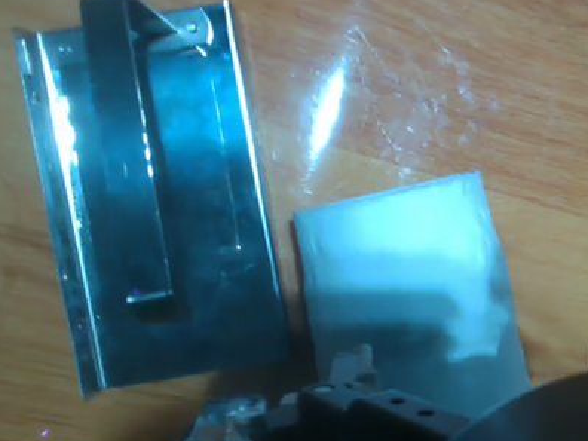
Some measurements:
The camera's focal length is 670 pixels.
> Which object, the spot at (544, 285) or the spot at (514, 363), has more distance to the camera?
The spot at (544, 285) is further.
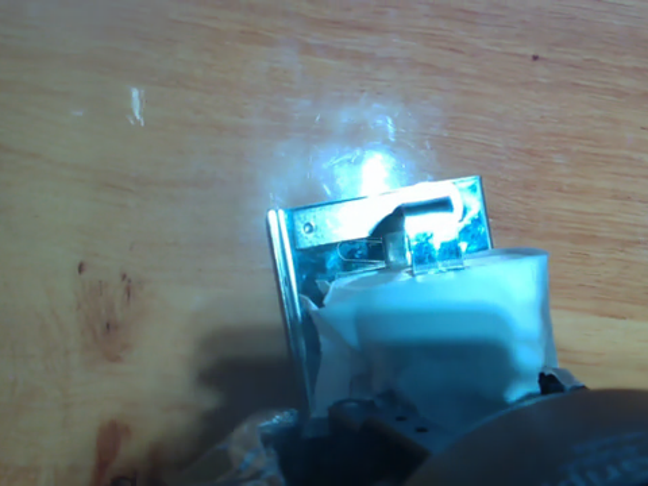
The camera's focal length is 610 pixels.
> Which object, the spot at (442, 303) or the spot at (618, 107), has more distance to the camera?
The spot at (618, 107) is further.
